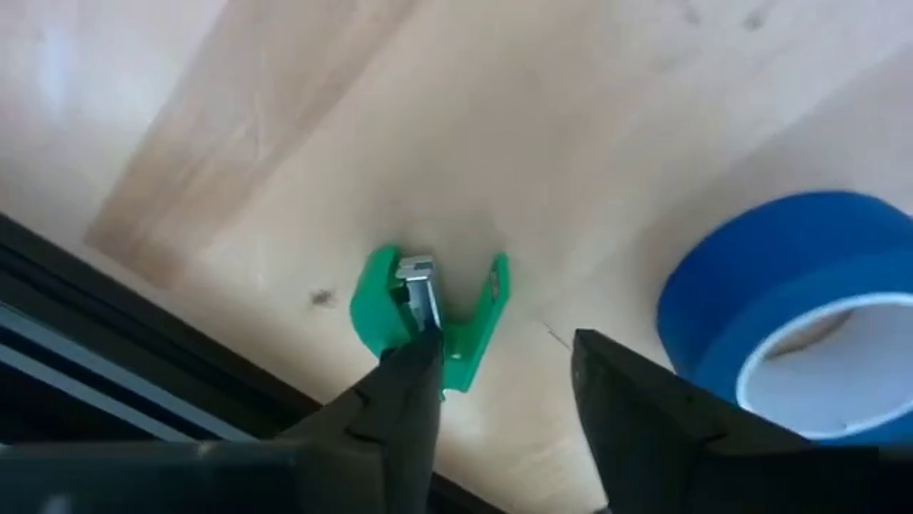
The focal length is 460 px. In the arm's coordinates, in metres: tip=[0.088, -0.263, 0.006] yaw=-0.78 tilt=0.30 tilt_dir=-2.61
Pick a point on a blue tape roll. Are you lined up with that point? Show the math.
Blue tape roll: pixel (799, 321)
Going straight down, the gripper lands at: (503, 328)
Offset right in the picture ≈ 0.059 m
Offset up in the picture ≈ 0.016 m
Picture right, in the arm's axes = (cos(yaw), sin(yaw)) = (cos(-0.78), sin(-0.78)) = (0.711, -0.703)
Picture up, in the arm's axes = (-sin(yaw), cos(yaw)) = (0.703, 0.711)
Move = offset right · picture right + offset up · picture up = 0.059 · (0.711, -0.703) + 0.016 · (0.703, 0.711) = (0.053, -0.030) m
Goal = tip + move = (0.088, -0.263) + (0.053, -0.030) = (0.141, -0.293) m
Length of the move = √(0.053² + (-0.030)²) = 0.061 m
Lined up (within 0.02 m)? 0.061 ≥ 0.02, so no
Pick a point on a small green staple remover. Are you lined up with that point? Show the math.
Small green staple remover: pixel (427, 309)
Going straight down, the gripper lands at: (503, 328)
Offset right in the picture ≈ -0.018 m
Offset up in the picture ≈ 0.008 m
Picture right, in the arm's axes = (cos(yaw), sin(yaw)) = (cos(-0.78), sin(-0.78)) = (0.711, -0.703)
Picture up, in the arm's axes = (-sin(yaw), cos(yaw)) = (0.703, 0.711)
Move = offset right · picture right + offset up · picture up = -0.018 · (0.711, -0.703) + 0.008 · (0.703, 0.711) = (-0.007, 0.018) m
Goal = tip + move = (0.088, -0.263) + (-0.007, 0.018) = (0.081, -0.245) m
Length of the move = √((-0.007)² + 0.018²) = 0.019 m
Lined up (within 0.02 m)? 0.019 < 0.02, so yes
